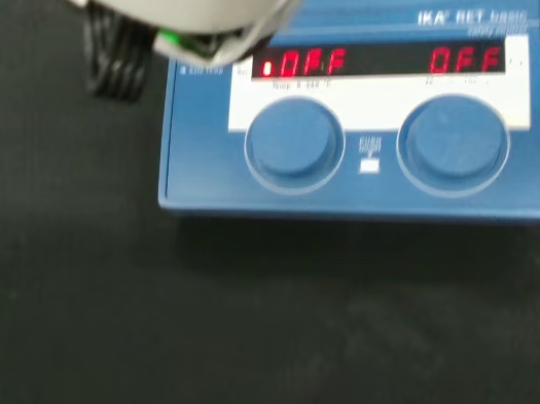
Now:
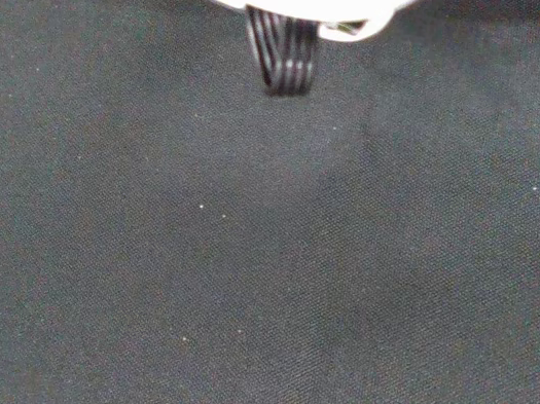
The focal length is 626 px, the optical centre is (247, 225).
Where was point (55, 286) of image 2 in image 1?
out of view
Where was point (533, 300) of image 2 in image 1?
out of view
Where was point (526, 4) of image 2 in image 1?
[441, 269]
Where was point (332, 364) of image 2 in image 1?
out of view
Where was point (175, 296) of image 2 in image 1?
out of view
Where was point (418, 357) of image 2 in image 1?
out of view
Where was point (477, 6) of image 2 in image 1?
[407, 270]
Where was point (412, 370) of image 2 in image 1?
out of view
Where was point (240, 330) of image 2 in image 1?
out of view
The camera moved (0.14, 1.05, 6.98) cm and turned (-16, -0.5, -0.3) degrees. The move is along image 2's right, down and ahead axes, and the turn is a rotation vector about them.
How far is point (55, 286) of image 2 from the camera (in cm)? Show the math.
Same point in image 1: out of view, so can't triangulate
Depth by eye ~ 18.1 cm
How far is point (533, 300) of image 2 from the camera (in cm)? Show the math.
Same point in image 1: out of view, so can't triangulate
Depth by eye ~ 16.3 cm
